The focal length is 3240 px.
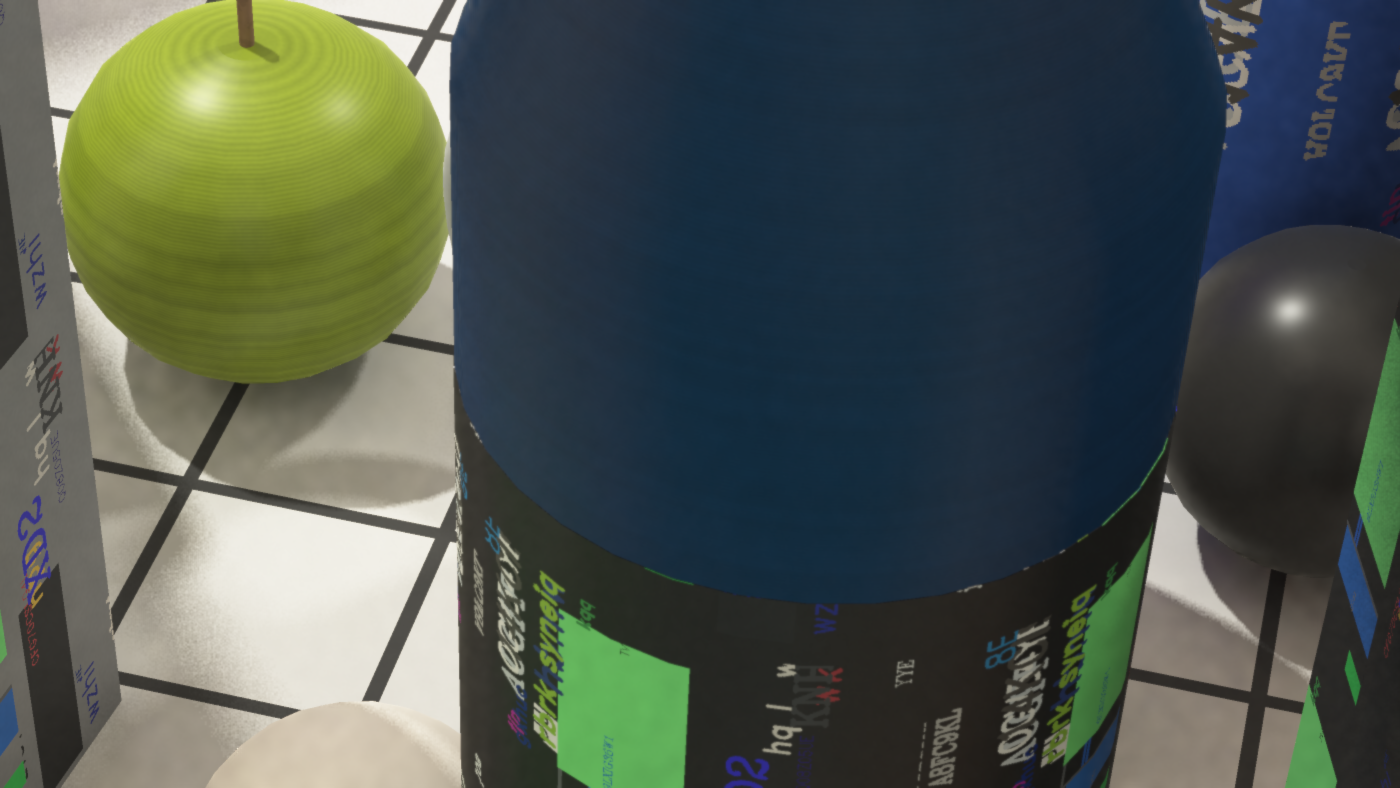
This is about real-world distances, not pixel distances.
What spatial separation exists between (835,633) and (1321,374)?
0.652 feet

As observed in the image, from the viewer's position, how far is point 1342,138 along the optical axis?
1.729 ft

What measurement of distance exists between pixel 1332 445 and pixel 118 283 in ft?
0.64

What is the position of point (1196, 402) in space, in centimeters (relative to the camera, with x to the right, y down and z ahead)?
(7.7, 0.1, 50.6)

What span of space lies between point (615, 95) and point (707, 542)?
0.152ft

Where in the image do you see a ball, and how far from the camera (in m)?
(1284,391), 0.496 m

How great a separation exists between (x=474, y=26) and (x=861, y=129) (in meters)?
0.05

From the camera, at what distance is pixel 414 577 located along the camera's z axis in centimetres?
52.5

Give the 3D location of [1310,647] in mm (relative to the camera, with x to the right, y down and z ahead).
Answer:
(98, 41, 520)

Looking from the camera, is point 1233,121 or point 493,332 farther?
point 1233,121

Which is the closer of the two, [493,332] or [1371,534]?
[493,332]

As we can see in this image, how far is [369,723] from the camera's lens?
1.435ft

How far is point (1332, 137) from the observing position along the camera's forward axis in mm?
526

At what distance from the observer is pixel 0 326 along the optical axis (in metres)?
0.43

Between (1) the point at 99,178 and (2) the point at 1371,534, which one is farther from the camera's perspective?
(1) the point at 99,178

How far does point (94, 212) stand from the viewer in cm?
52.6

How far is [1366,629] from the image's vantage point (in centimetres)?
39.2

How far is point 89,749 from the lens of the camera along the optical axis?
49.5 centimetres
